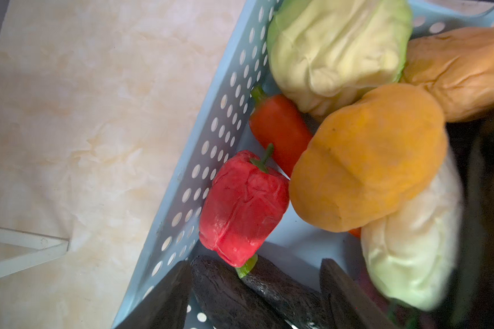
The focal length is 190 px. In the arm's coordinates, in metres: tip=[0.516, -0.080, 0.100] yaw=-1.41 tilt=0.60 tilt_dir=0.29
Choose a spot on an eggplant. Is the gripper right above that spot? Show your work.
Eggplant: at (222, 296)
Where the gripper would land: (256, 250)
Gap right in the picture ≈ -0.028 m
Gap up in the picture ≈ -0.039 m
Picture right, in the arm's axes = (cos(yaw), sin(yaw)) = (cos(-1.41), sin(-1.41)) = (0.160, -0.987)
Picture up, in the arm's axes = (-sin(yaw), cos(yaw)) = (0.987, 0.160)
Move = gap right · picture right + gap up · picture up = -0.028 · (0.160, -0.987) + (-0.039) · (0.987, 0.160) = (-0.043, 0.021) m
New position = tip + move = (0.516, -0.080) + (-0.043, 0.021) = (0.473, -0.059) m
Length of the move = √((-0.043)² + 0.021²) = 0.048 m
Lined up (within 0.02 m)? 0.048 ≥ 0.02, so no
